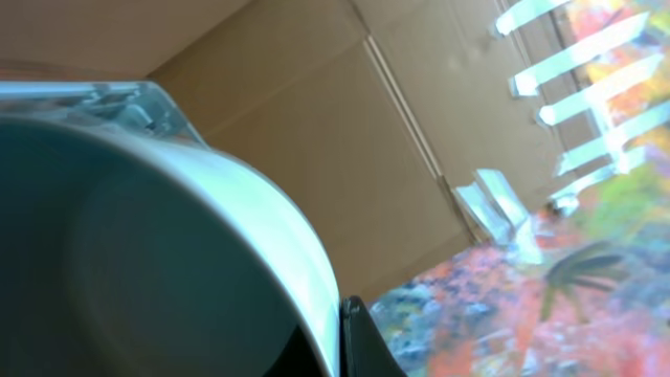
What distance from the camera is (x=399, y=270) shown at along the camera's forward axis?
923 mm

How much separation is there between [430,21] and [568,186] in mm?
555

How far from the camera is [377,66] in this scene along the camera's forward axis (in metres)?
0.778

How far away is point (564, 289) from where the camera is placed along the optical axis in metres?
0.964

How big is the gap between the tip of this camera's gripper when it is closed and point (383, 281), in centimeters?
87.4

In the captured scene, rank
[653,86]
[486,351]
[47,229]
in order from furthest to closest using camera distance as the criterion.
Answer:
1. [486,351]
2. [653,86]
3. [47,229]

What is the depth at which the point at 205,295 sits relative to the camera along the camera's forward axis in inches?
4.72

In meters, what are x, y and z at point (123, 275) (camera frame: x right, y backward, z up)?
(-0.077, -0.121, -0.031)

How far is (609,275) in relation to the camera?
3.148 ft

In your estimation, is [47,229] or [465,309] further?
[465,309]

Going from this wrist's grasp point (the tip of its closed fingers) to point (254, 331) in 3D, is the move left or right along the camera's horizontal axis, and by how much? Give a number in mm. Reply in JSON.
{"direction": "left", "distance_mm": 28}

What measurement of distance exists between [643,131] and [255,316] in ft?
3.634

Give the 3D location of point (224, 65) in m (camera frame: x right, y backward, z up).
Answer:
(-0.251, -0.757, 0.278)

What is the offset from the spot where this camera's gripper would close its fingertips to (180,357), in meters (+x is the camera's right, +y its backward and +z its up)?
(-0.058, -0.033, -0.030)

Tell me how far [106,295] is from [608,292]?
49.08 inches

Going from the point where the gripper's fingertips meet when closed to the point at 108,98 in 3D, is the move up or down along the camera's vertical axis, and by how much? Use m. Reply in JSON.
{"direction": "up", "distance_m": 0.136}

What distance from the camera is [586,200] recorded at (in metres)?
0.895

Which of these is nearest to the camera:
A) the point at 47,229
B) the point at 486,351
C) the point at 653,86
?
the point at 47,229

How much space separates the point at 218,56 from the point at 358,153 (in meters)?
0.386

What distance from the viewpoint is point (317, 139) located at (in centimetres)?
81.6

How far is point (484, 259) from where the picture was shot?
0.924m

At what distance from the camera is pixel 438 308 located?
3.158ft

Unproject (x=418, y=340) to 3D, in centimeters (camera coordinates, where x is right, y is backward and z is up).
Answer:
(23.8, -99.1, -44.2)

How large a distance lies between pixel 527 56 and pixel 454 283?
0.604 metres

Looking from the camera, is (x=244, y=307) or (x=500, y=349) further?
(x=500, y=349)

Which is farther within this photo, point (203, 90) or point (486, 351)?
point (486, 351)

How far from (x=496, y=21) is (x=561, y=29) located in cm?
15.8
